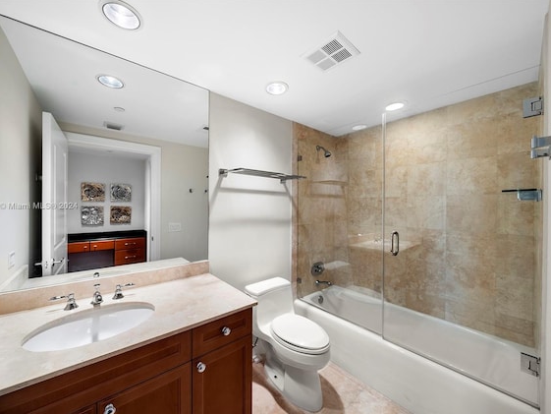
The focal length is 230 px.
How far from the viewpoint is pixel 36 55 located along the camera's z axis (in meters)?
1.18

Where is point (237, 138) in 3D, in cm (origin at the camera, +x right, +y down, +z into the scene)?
(-35, -61, 201)

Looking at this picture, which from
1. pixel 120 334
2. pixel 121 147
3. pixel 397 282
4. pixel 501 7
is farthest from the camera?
pixel 397 282

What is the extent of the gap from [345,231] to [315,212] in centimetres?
48

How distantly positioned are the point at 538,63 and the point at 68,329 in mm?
3130

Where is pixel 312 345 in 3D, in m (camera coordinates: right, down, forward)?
(0.25, 0.95, 1.57)

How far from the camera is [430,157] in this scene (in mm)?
2212

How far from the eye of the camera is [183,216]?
175 cm

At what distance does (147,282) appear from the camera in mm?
1506

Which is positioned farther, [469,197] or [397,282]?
[397,282]

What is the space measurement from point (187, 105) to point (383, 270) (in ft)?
8.01

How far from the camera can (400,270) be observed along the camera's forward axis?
239 cm

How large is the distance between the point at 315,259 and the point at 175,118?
2.03 meters

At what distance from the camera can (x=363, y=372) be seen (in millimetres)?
1892

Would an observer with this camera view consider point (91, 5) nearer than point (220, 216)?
Yes

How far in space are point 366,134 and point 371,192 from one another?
0.67 metres

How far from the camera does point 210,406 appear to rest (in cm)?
113

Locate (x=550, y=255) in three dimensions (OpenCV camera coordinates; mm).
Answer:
(1102, 193, 960)

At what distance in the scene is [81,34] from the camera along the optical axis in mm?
1190

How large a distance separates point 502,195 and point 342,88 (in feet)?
5.01

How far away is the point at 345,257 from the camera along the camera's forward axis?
9.20 ft

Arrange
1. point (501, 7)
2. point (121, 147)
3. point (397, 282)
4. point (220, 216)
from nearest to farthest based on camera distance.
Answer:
point (501, 7)
point (121, 147)
point (220, 216)
point (397, 282)

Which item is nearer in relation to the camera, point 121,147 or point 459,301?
point 121,147
